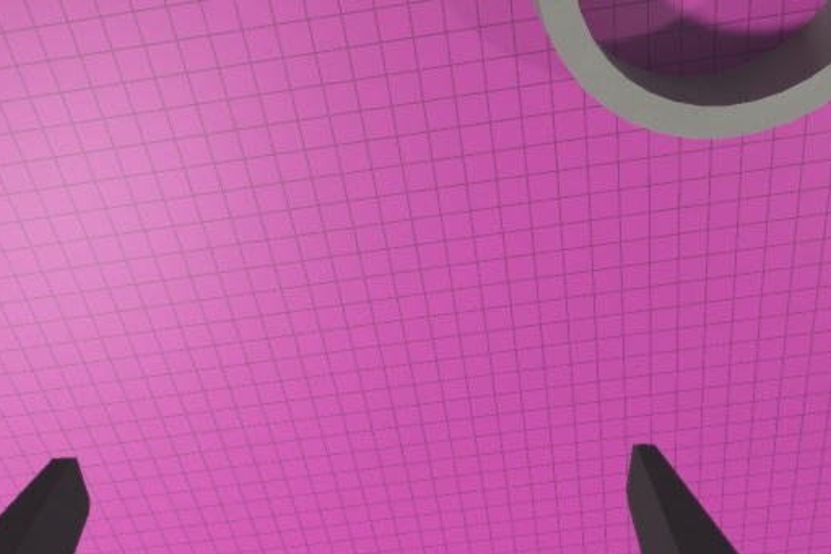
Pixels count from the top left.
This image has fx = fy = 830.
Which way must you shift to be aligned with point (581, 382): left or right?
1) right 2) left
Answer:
1)
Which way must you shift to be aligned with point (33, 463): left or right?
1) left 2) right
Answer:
1)
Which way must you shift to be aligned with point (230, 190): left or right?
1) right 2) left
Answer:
2)
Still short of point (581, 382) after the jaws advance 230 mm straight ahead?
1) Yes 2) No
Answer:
2)
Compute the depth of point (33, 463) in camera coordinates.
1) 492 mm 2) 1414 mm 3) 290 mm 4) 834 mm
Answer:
3)
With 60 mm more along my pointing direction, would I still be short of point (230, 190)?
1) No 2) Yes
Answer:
2)
